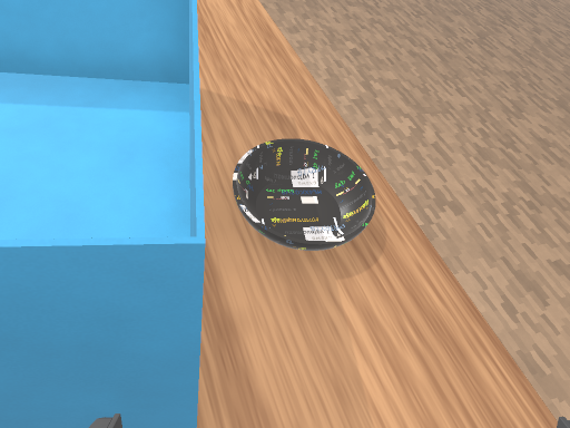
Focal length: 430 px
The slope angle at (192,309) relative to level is 90 degrees.
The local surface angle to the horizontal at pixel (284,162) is 50 degrees.
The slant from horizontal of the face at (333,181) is 45 degrees.
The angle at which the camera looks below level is 48 degrees.
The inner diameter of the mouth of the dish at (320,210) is 0.10 meters.
